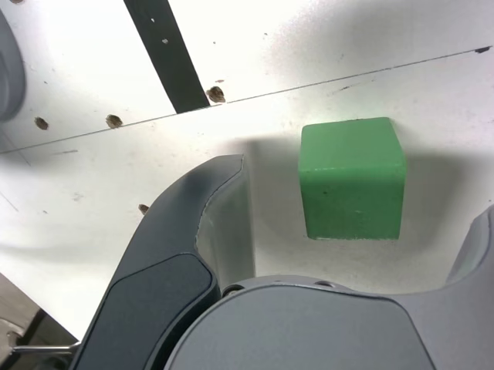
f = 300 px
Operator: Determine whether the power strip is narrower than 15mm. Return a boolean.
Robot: Not in the image.
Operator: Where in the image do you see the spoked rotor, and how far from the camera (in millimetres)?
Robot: Not in view.
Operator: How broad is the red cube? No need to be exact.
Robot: Not in the image.
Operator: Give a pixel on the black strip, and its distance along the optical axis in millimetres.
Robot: (166, 54), 141mm
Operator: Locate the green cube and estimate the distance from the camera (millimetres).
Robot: (353, 179), 110mm
